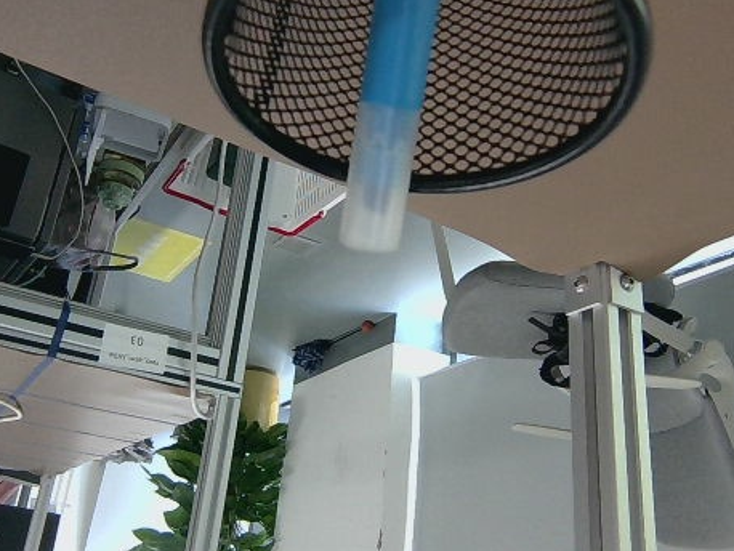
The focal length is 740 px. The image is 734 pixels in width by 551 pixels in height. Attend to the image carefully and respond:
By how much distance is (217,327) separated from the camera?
1.007 m

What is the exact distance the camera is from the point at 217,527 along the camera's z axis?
923 mm

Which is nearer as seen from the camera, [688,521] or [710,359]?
[710,359]

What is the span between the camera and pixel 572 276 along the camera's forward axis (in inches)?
18.13

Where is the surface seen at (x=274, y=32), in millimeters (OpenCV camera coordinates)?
(-23, -60, 182)

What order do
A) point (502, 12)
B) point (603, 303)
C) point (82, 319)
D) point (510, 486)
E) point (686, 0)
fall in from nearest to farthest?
1. point (502, 12)
2. point (686, 0)
3. point (603, 303)
4. point (82, 319)
5. point (510, 486)

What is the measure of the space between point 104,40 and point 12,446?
1.429 m

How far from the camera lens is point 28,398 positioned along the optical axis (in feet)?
3.541

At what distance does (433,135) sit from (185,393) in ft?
2.719

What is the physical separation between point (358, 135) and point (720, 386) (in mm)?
1514

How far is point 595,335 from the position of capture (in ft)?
1.426

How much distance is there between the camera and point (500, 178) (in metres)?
0.190

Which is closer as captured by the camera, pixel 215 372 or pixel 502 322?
pixel 215 372

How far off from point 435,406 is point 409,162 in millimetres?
2646

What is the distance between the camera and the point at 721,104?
30.7cm

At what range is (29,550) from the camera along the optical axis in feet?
5.911

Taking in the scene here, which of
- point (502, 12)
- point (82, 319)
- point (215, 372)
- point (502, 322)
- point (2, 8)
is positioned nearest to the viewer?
point (502, 12)

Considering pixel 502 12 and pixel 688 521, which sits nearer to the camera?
pixel 502 12

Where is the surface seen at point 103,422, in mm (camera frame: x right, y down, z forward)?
(-428, 238, 1192)

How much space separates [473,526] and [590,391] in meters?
2.109

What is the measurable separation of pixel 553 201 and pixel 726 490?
4.193ft

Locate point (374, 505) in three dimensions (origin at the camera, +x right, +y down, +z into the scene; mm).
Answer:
(26, 845, 2720)

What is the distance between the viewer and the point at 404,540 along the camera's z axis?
105.10 inches
